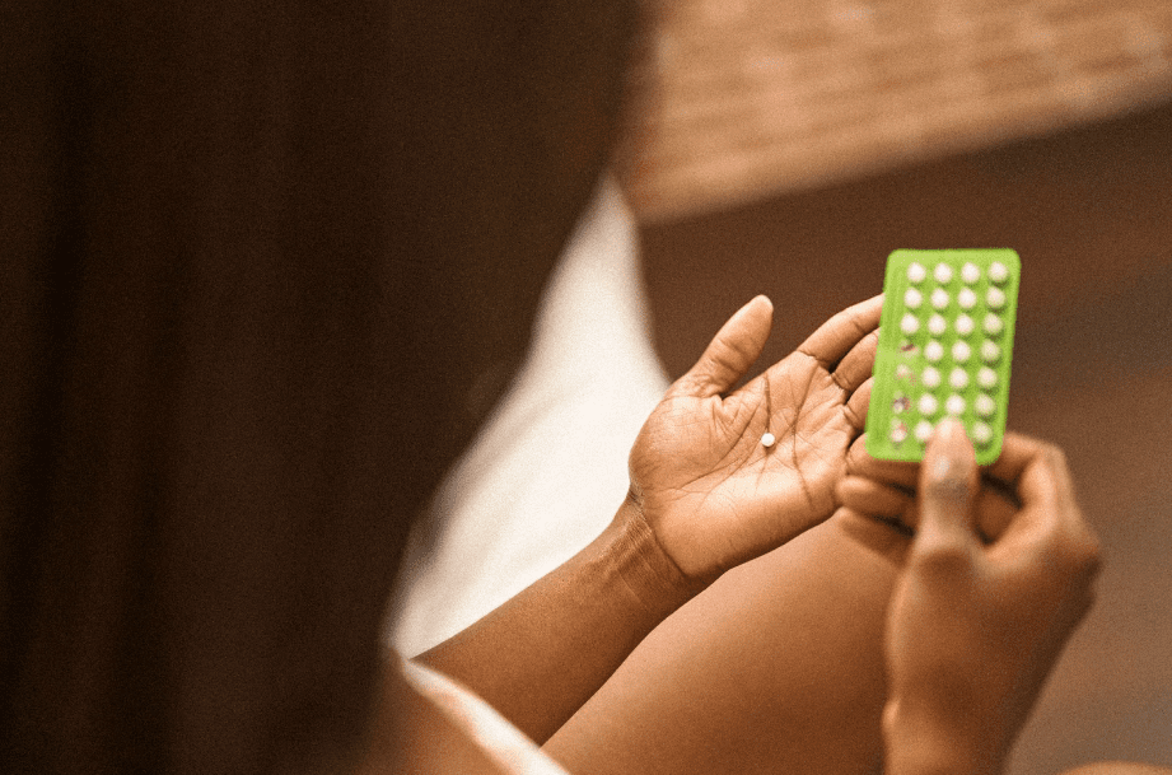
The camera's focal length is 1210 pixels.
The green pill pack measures six centimetres across.
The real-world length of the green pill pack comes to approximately ten centimetres.
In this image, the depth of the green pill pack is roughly fifty-seven centimetres.
